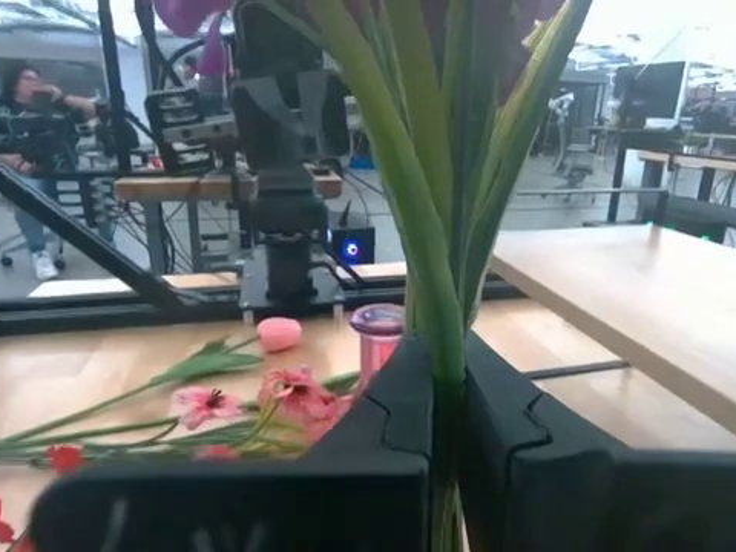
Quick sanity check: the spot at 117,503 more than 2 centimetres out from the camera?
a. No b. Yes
b.
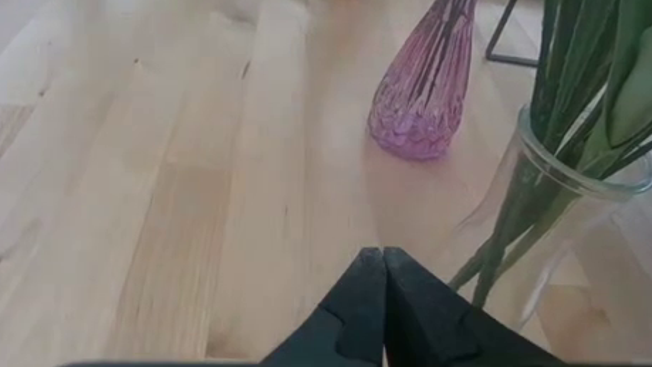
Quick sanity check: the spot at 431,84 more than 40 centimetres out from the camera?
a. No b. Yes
a.
